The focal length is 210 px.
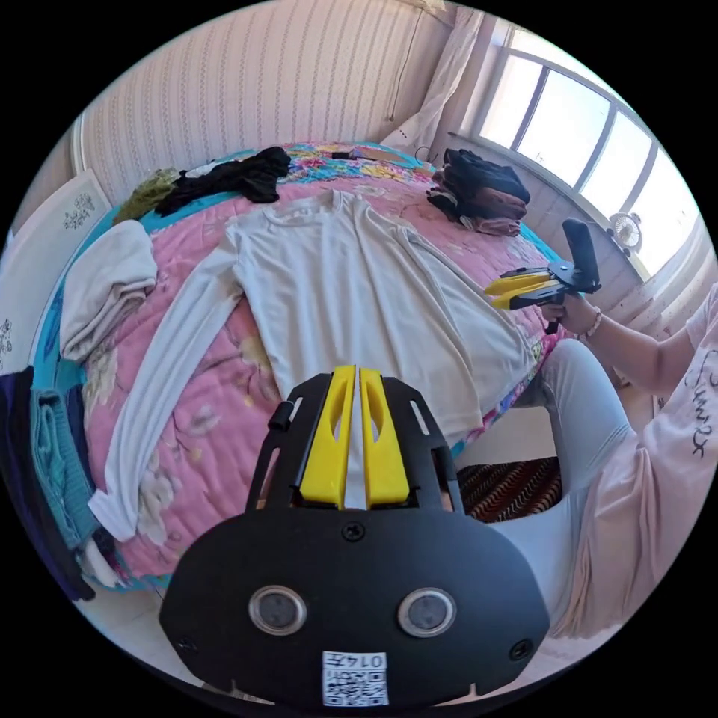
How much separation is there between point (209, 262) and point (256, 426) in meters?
0.356

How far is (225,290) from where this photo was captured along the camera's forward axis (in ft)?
1.030

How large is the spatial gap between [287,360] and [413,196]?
31.27 inches

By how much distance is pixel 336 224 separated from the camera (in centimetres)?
47.2

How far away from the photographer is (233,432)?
0.765 feet

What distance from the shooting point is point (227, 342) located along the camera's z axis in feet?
0.907

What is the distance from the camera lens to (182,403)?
22.9cm

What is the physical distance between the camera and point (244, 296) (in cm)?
31.8

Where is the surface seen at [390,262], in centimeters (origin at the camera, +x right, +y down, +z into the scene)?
(6.2, -21.8, 41.0)

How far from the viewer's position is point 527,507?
0.313 meters

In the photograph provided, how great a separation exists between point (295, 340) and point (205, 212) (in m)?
0.631

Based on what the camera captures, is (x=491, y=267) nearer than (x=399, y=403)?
No

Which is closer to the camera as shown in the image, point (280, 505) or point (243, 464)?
point (280, 505)

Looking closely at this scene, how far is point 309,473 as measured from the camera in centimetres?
6.6

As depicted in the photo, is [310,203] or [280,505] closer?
[280,505]

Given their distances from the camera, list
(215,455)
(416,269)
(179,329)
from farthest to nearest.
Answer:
(416,269) → (179,329) → (215,455)

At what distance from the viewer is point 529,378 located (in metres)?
0.454

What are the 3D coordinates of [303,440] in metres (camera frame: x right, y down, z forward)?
(-0.022, 0.028, 0.076)

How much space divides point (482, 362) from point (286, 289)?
0.372 metres

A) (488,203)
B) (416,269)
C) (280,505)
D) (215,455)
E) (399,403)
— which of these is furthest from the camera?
(488,203)

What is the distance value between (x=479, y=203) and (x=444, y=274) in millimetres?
414

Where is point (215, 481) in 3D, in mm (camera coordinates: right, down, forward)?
(-182, 143, 202)

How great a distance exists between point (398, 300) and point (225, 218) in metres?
0.541
